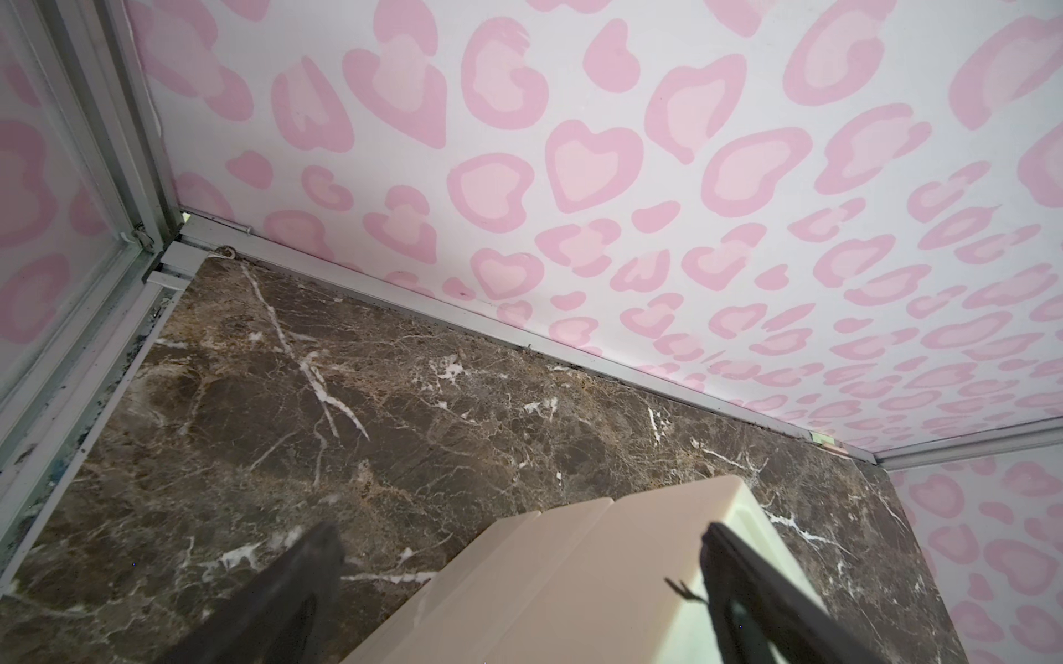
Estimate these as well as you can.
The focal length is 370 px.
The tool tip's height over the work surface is 21.8 cm.
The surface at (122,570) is 0.0 cm above the work surface.
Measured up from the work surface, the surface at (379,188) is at 8.7 cm.
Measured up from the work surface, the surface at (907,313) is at 21.8 cm.
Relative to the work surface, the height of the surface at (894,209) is 27.2 cm.
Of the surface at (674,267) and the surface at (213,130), the surface at (674,267) is higher.
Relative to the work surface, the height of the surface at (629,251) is 13.5 cm.
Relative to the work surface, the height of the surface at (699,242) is 17.3 cm.
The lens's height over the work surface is 31.2 cm.
